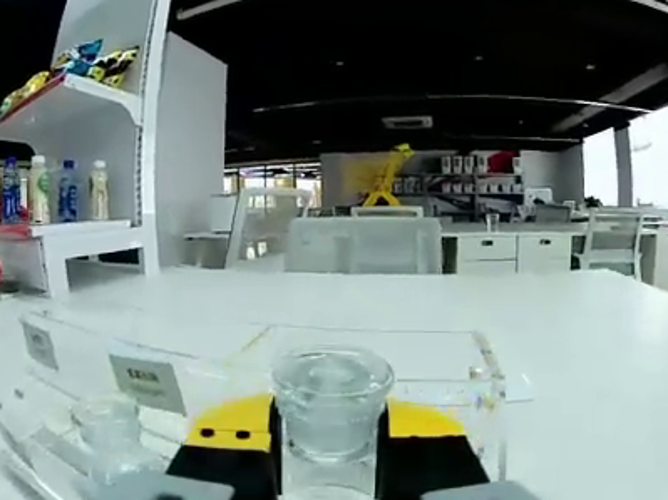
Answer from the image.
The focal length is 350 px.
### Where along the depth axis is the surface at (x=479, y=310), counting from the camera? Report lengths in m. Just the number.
0.595

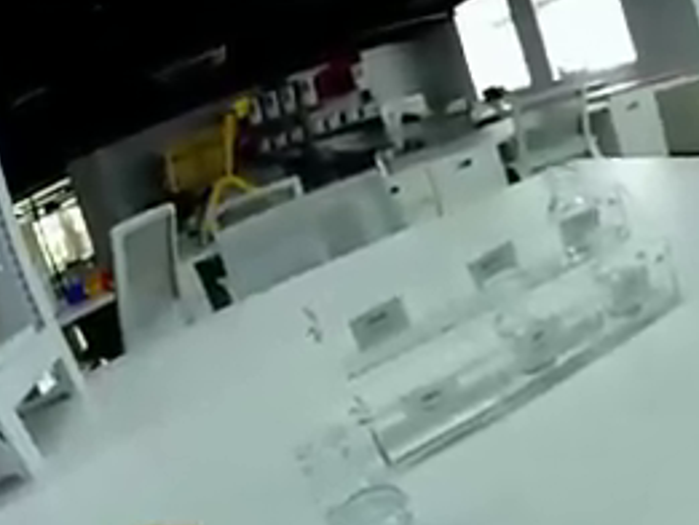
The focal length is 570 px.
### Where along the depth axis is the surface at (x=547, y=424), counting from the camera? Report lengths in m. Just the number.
0.411

